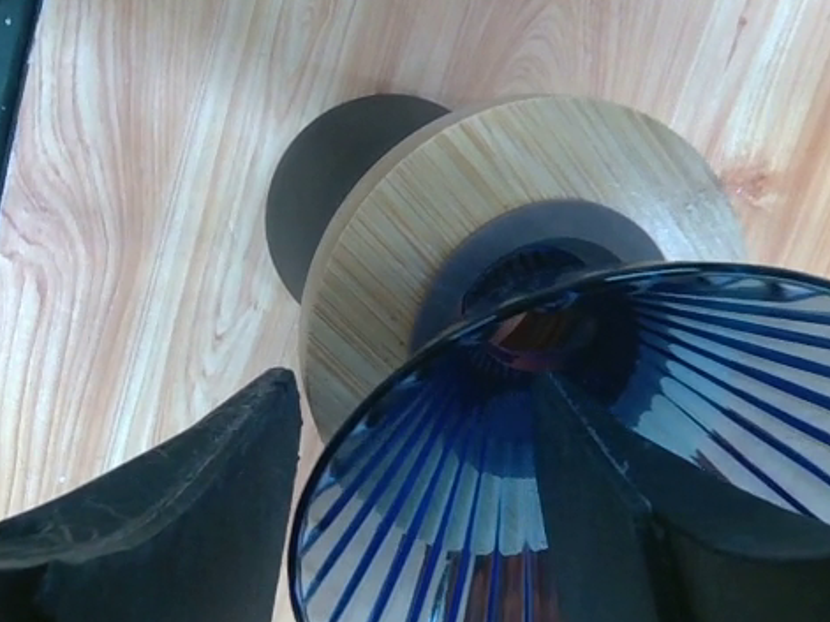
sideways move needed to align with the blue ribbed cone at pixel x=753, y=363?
70 millimeters to the right
